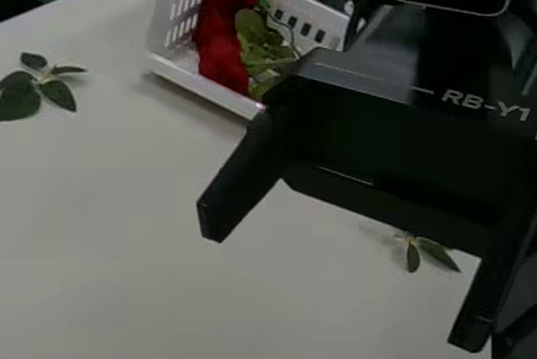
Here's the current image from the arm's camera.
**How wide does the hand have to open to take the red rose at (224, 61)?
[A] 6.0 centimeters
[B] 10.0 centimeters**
[A] 6.0 centimeters

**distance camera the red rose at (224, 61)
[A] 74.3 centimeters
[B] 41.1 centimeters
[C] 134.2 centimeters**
[A] 74.3 centimeters

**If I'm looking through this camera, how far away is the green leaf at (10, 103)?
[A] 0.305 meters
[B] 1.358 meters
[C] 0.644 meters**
[C] 0.644 meters

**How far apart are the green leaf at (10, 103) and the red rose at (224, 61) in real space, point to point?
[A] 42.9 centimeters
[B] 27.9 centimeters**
[B] 27.9 centimeters

